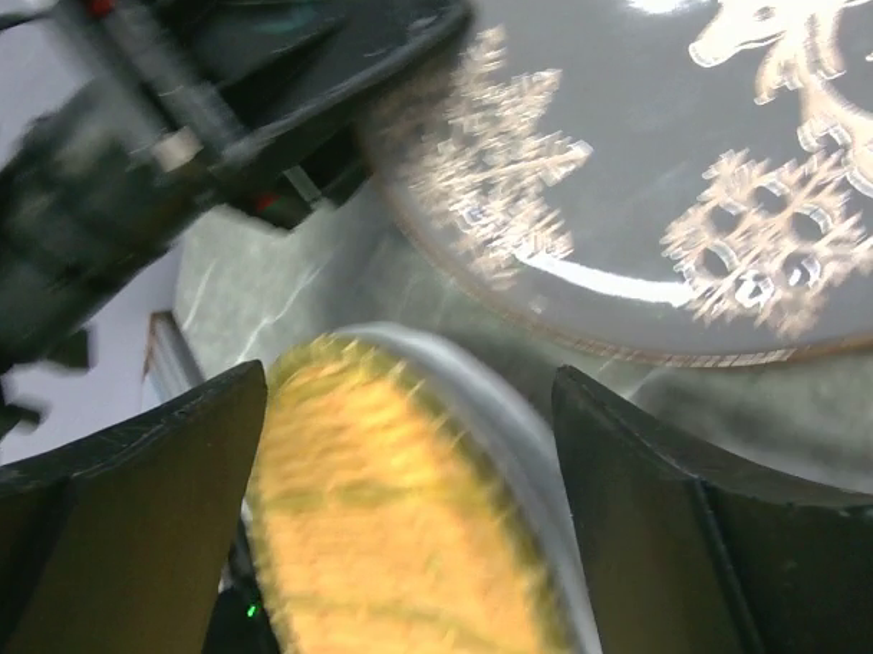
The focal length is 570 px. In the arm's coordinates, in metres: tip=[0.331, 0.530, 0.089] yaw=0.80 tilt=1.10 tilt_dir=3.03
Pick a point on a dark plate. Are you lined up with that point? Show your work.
Dark plate: at (689, 231)
Where the gripper would land, going straight down: (458, 367)
Offset right in the image ≈ 0.048 m
Offset up in the image ≈ 0.038 m
Image right, in the arm's axes = (cos(yaw), sin(yaw)) = (cos(0.80), sin(0.80)) = (0.697, 0.717)
Image up, in the arm's axes = (-sin(yaw), cos(yaw)) = (-0.717, 0.697)
Move = offset right × image right + offset up × image up = 0.048 × (0.697, 0.717) + 0.038 × (-0.717, 0.697) = (0.006, 0.061) m
Target = tip + move = (0.331, 0.530) + (0.006, 0.061) = (0.337, 0.591) m
Distance to move = √(0.006² + 0.061²) = 0.061 m
Lined up (within 0.02 m)? 0.061 ≥ 0.02, so no
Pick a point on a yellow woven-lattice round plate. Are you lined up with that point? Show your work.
Yellow woven-lattice round plate: at (392, 539)
Where the gripper would land, going straight down: (458, 367)
Offset right in the image ≈ -0.043 m
Offset up in the image ≈ -0.071 m
Image right, in the arm's axes = (cos(yaw), sin(yaw)) = (cos(0.80), sin(0.80)) = (0.697, 0.717)
Image up, in the arm's axes = (-sin(yaw), cos(yaw)) = (-0.717, 0.697)
Move = offset right × image right + offset up × image up = -0.043 × (0.697, 0.717) + (-0.071) × (-0.717, 0.697) = (0.021, -0.080) m
Target = tip + move = (0.331, 0.530) + (0.021, -0.080) = (0.352, 0.450) m
Distance to move = √(0.021² + (-0.080)²) = 0.083 m
Lined up (within 0.02 m)? 0.083 ≥ 0.02, so no
